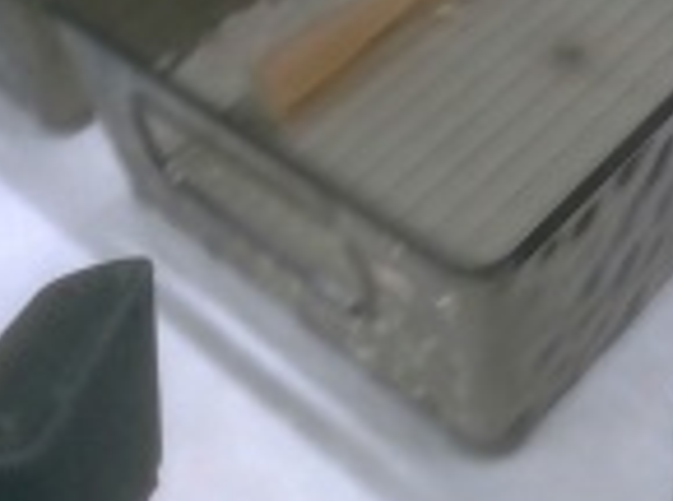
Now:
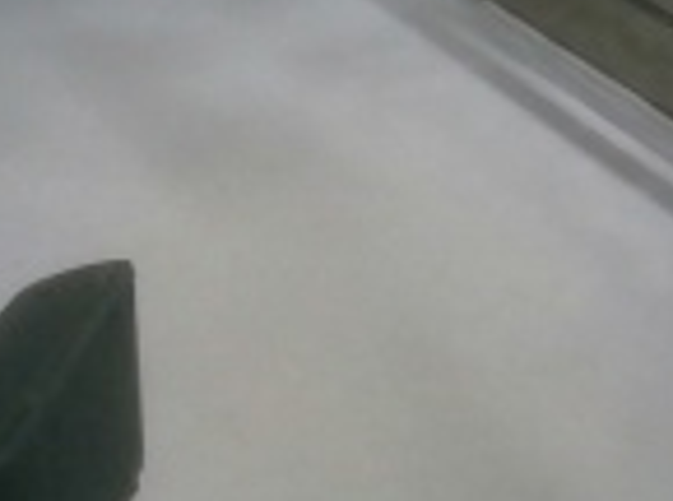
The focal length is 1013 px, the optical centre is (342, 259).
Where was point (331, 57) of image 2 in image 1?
[1, 291]
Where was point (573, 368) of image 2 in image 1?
out of view
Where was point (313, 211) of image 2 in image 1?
out of view
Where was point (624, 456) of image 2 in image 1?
out of view
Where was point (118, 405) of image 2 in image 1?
on the gripper
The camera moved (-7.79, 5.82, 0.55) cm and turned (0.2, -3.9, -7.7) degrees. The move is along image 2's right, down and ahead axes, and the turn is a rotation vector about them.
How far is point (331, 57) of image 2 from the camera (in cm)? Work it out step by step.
Match in image 1: (1, 291)
Lens distortion: small
Corrected for the turn = (1, 291) rotated by (-0.2, 3.9, 7.7) degrees = (75, 253)
Parallax in x = 75 - 331 = -256 px
Pixels from centre = 75 - 342 = -267 px
Depth = (focal length · move right - pixels from centre · move ahead) / parallax = (1013 · (-7.79) - (-267) · 0.55) / (-256) = (-7891.27 - (-146.85)) / (-256) = -7744.42 / (-256) = 30.3 cm
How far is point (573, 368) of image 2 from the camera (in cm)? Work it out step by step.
Match in image 1: out of view, so can't triangulate
Depth ≈ 22.4 cm
